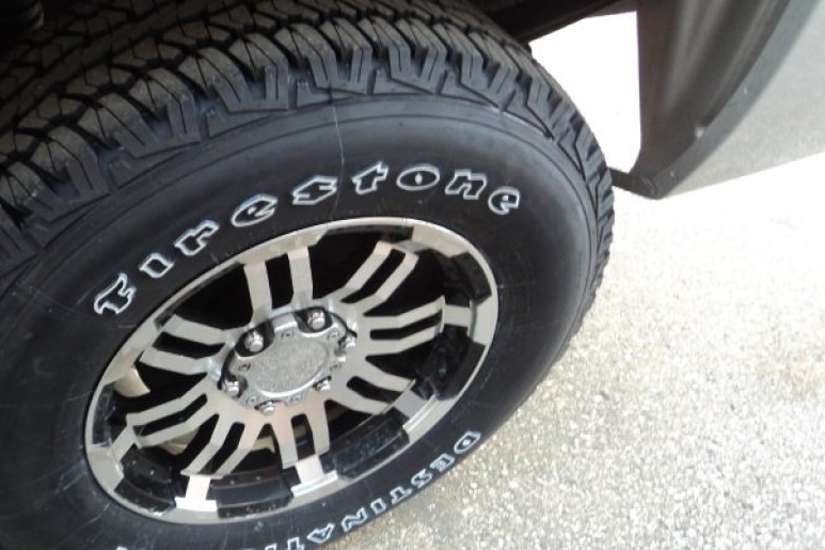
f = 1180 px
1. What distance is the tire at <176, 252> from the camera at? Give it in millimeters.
Approximately 1008 millimeters
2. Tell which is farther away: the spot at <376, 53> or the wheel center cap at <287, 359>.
The wheel center cap at <287, 359>
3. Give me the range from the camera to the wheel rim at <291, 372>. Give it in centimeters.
Approximately 118.3 centimeters
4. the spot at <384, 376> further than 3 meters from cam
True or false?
False
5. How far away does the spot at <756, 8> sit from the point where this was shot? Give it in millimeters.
Approximately 1028 millimeters
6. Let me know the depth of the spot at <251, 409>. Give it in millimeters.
Approximately 1208 millimeters
